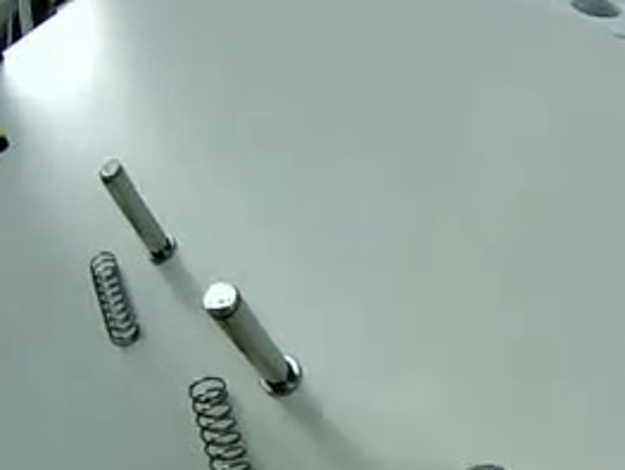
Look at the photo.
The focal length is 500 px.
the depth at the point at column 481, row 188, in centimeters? About 22.5 centimeters.
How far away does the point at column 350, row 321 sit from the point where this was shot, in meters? Its depth is about 0.198 meters.
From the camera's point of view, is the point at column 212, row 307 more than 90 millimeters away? yes
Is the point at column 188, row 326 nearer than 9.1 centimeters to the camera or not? no
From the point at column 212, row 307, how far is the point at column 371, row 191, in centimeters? I'd say 11.8 centimeters.
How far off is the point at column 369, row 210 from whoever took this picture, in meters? Around 0.234 meters.
